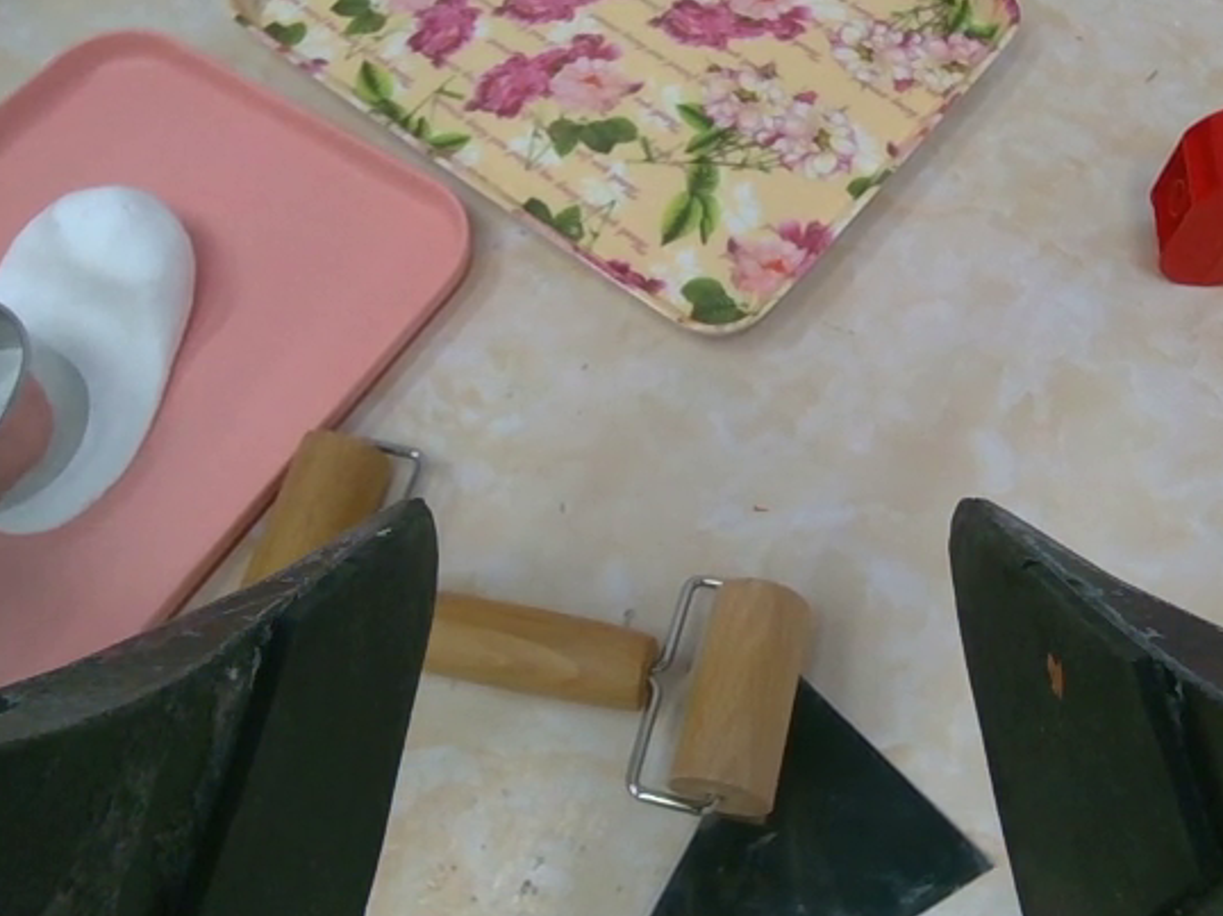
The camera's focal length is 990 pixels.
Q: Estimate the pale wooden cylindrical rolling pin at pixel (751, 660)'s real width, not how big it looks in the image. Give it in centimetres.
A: 2.9 cm.
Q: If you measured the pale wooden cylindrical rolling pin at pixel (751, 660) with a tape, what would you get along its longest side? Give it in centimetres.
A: 6.4 cm.
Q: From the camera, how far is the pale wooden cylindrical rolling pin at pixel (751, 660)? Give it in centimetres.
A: 28.0 cm.
